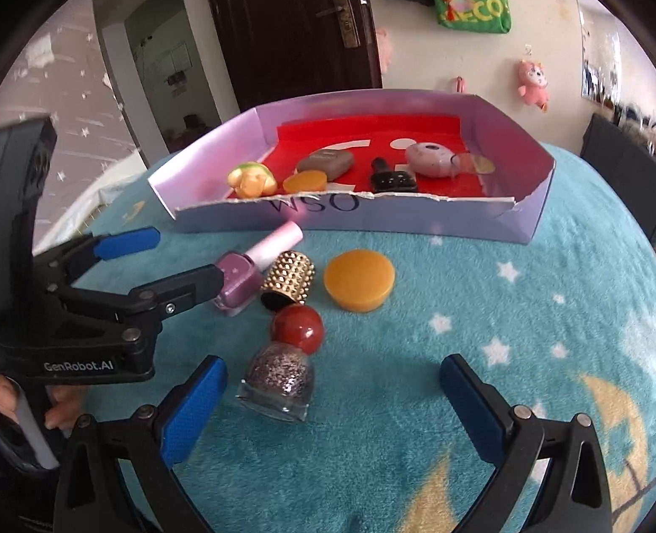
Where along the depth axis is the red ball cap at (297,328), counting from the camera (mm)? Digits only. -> 110
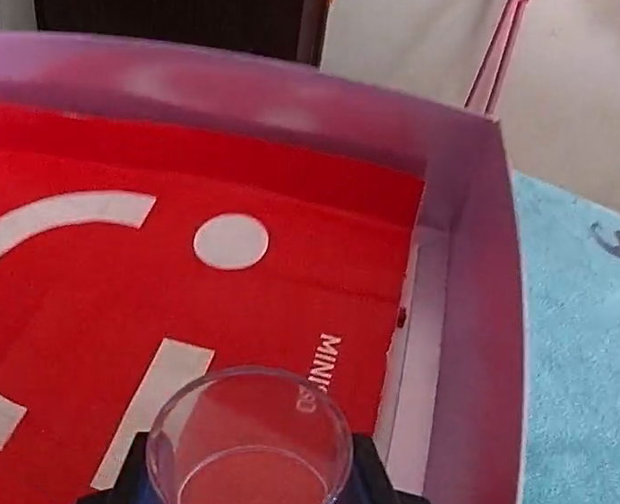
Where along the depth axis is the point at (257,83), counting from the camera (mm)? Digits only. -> 229
